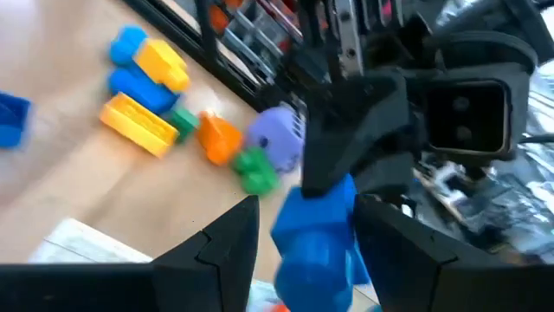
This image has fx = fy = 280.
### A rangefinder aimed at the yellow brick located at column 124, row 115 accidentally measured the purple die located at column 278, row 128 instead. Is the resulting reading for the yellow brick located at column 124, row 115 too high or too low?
too high

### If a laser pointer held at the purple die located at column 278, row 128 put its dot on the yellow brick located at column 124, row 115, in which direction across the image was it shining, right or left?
left

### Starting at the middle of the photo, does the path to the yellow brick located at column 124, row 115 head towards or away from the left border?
towards

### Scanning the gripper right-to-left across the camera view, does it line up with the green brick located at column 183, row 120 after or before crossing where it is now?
after

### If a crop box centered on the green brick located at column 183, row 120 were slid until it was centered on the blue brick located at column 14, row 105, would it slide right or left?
left

